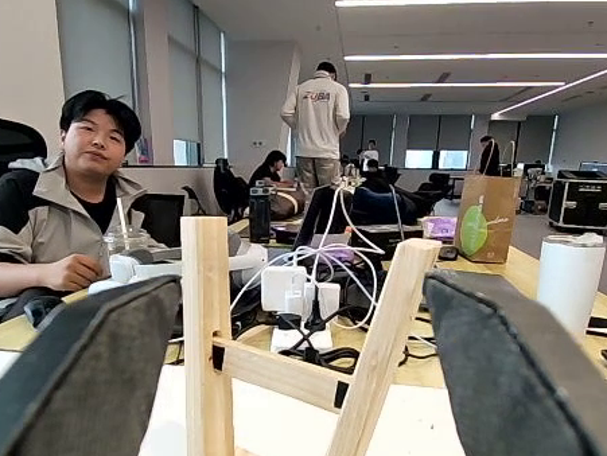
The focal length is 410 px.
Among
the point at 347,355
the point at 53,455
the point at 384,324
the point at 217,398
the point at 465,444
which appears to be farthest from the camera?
the point at 347,355

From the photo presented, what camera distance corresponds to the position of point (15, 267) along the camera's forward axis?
929 millimetres

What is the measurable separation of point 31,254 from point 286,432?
0.923 metres

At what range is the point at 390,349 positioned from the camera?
0.736 ft

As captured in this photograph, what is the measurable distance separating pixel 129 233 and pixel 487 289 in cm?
94.1

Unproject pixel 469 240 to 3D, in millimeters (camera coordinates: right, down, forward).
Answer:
(529, 40, 1309)

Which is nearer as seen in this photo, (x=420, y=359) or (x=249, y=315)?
(x=420, y=359)

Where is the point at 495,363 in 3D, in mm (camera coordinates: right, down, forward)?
(32, 23, 67)

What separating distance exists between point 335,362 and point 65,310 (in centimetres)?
51.5

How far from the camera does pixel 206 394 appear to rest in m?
0.292

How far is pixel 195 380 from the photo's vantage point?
29.2 cm

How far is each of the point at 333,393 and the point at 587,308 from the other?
586 millimetres

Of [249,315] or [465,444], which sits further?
[249,315]

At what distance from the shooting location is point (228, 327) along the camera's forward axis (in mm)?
317

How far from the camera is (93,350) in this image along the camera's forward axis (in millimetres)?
64

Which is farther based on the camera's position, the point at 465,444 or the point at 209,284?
the point at 209,284

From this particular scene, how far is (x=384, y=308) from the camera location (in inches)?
8.92

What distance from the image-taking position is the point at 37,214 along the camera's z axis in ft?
3.498

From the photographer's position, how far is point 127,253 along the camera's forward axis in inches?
31.45

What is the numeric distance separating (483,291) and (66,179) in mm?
1269

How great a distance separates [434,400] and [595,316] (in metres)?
0.494

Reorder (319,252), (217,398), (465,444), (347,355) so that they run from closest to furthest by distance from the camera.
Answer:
1. (465,444)
2. (217,398)
3. (347,355)
4. (319,252)

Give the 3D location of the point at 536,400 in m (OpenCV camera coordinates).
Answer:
(0.034, 0.025, 0.058)
